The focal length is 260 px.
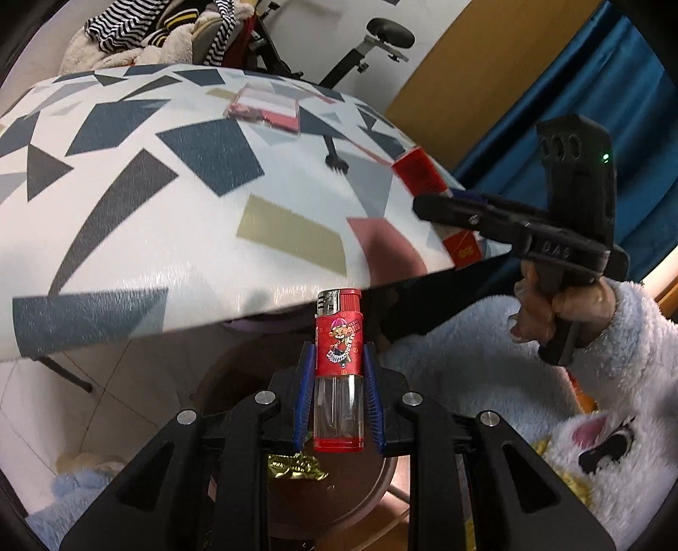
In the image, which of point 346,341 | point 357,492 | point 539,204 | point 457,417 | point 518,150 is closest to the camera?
point 457,417

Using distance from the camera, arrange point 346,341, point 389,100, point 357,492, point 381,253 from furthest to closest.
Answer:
point 389,100 > point 357,492 > point 381,253 > point 346,341

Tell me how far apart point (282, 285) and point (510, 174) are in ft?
2.380

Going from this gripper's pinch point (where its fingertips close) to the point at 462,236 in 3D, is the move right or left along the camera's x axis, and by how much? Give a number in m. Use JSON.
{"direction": "right", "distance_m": 0.078}

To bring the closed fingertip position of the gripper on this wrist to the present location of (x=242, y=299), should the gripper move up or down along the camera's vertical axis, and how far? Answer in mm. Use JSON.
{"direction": "up", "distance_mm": 25}

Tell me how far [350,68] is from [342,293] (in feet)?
3.623

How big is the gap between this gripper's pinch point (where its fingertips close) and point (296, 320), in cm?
37.9

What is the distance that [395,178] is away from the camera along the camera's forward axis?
0.349 metres

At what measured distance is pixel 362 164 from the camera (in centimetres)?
32.7

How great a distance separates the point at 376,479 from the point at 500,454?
0.985ft

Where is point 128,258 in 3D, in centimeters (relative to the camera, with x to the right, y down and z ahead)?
(-12.5, -1.4, 11.9)

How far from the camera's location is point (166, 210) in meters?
0.149

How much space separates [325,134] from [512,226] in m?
0.307

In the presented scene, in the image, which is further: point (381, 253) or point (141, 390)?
point (141, 390)

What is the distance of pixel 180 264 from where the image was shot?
13.6cm

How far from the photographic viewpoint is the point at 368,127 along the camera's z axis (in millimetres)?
460

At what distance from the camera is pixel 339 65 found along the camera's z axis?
2.605 ft

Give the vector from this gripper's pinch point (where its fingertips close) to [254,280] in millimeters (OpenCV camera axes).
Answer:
(-52, -36, 28)

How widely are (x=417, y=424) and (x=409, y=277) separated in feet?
0.625

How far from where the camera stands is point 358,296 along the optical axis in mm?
139

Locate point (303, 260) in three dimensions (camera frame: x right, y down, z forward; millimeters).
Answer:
(-24, -15, 185)

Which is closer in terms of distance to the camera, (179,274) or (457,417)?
(457,417)

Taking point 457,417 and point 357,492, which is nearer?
point 457,417

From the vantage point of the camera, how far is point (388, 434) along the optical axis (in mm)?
68

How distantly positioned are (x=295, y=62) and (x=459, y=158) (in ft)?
3.289

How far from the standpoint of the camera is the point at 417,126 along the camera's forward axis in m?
0.682

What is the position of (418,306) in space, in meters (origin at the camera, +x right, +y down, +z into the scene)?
(0.227, 0.069, 0.711)
